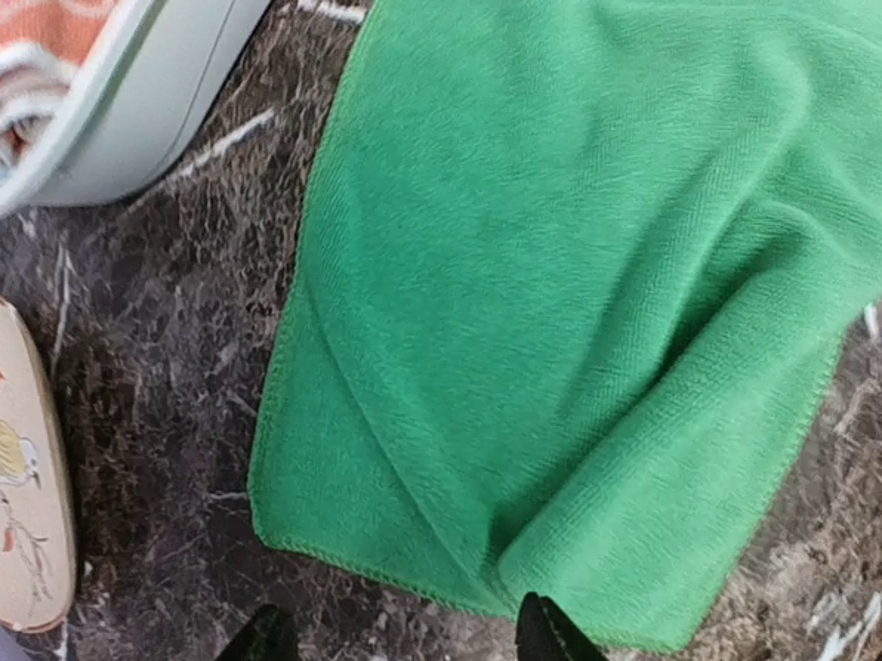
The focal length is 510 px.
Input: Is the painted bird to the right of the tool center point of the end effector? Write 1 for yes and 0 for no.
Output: 0
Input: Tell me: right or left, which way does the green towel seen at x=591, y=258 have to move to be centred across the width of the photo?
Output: Left
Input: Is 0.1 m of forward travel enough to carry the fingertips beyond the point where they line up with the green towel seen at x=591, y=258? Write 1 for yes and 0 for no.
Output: 1
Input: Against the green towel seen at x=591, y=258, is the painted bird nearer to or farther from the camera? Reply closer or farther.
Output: Farther
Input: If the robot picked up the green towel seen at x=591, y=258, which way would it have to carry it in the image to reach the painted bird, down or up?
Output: Down
